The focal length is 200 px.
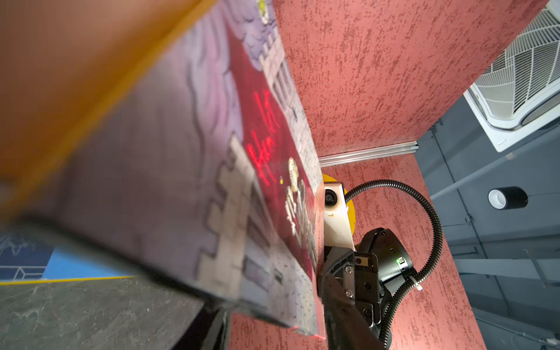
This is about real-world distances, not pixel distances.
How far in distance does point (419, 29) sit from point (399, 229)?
25.38 inches

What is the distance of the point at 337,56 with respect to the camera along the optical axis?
434 mm

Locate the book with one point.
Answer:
(212, 181)

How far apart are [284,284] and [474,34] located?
614mm

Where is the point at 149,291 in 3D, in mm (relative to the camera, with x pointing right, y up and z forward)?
(-337, -289, 516)

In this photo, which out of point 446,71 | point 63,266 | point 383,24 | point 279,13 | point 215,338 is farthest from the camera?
point 446,71

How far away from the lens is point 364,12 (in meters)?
0.36

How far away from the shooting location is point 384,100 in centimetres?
58.1

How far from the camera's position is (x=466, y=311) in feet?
2.16

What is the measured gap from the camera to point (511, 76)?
4.831 feet

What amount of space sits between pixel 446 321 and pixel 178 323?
87.4 cm

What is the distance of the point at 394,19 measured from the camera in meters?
0.37

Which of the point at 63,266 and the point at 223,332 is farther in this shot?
the point at 63,266

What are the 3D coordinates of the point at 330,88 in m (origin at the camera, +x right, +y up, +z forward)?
(0.140, 0.210, 0.521)

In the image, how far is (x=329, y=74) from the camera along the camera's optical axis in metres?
0.48

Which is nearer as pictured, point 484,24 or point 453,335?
point 484,24

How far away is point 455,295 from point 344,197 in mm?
776

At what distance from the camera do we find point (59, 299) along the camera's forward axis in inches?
13.22
